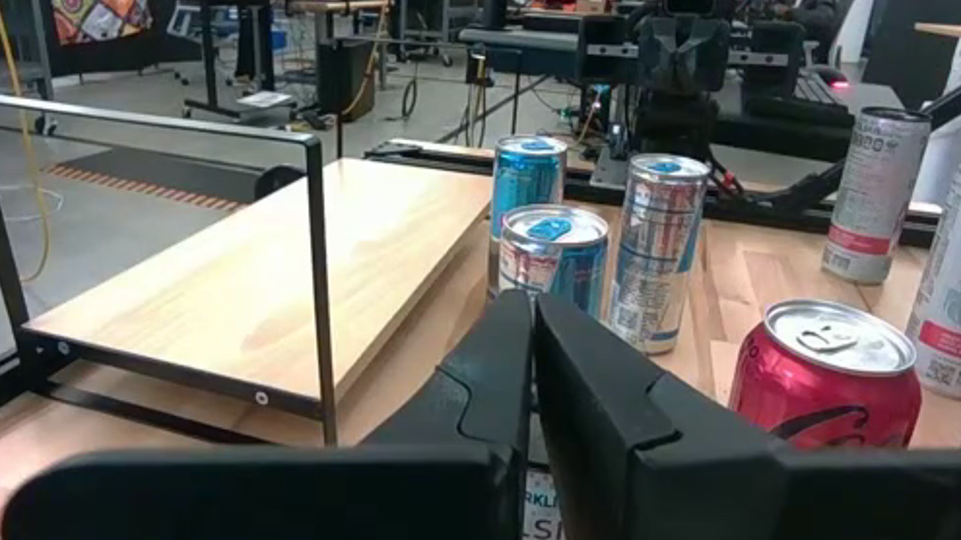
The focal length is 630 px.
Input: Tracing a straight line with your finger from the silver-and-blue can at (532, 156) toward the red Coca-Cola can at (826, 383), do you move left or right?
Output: right
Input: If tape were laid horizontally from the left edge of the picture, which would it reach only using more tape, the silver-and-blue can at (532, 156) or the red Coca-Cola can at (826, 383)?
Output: the red Coca-Cola can
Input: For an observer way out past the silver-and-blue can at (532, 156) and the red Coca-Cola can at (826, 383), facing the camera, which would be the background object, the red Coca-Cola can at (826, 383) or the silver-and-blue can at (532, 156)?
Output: the red Coca-Cola can
